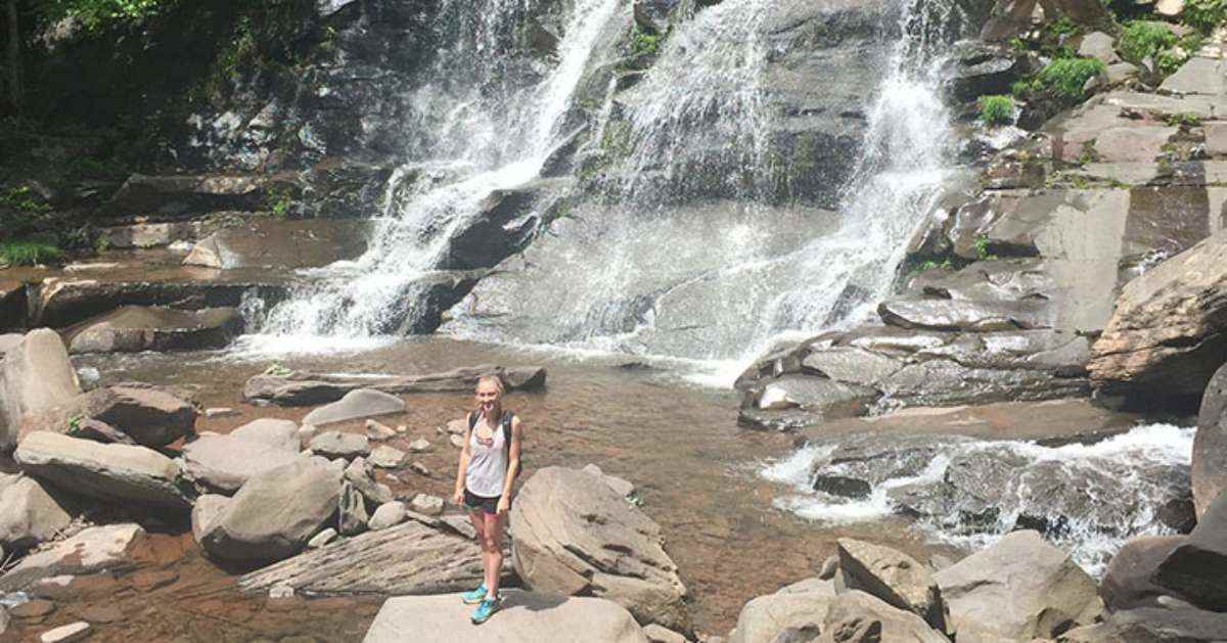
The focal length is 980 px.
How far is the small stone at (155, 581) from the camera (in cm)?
778.1
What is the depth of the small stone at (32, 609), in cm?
732.4
